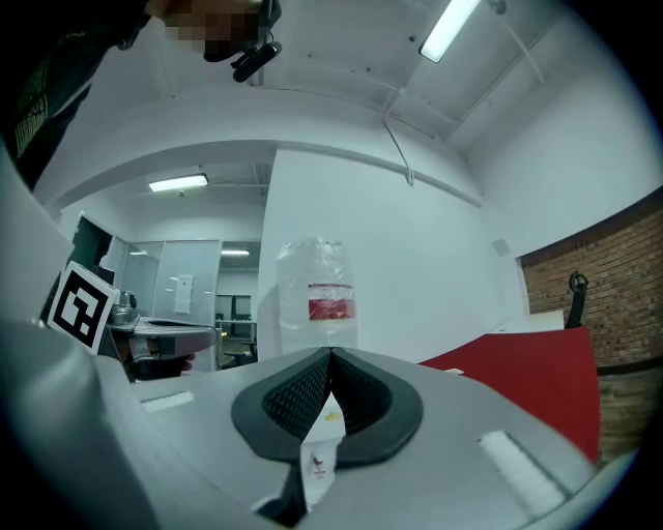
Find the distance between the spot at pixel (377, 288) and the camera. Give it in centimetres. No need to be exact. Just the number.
73

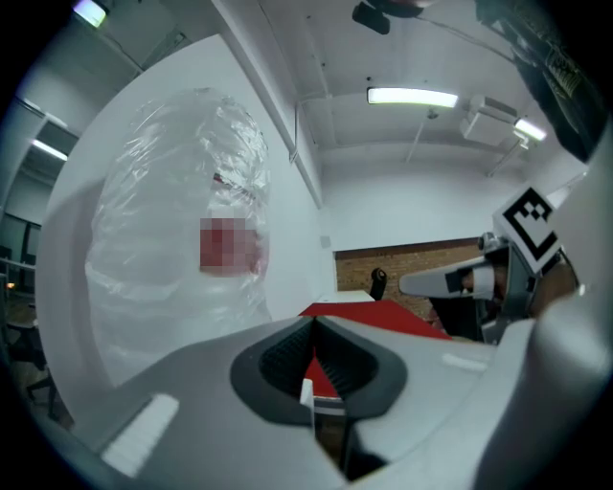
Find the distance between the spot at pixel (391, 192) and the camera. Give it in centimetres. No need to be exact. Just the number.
204

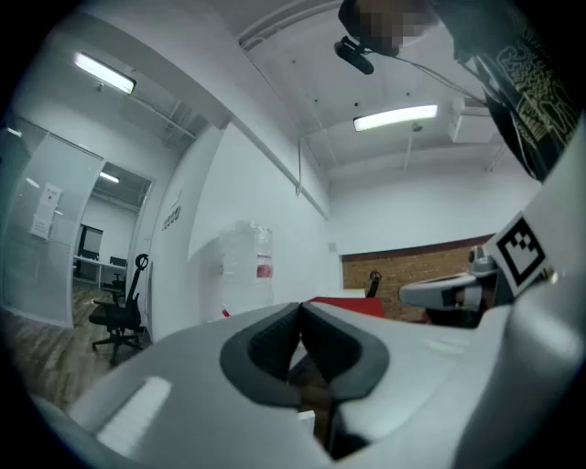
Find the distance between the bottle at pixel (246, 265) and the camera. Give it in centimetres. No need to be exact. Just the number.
52

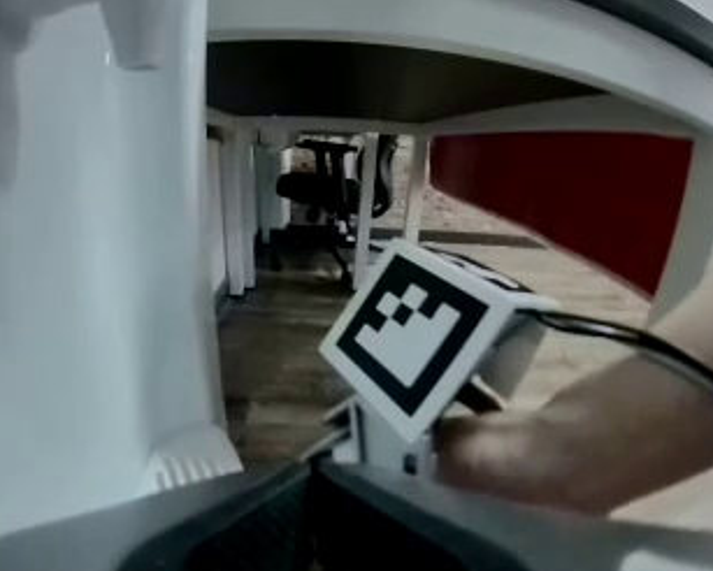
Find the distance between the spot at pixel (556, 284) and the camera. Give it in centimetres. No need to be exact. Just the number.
185

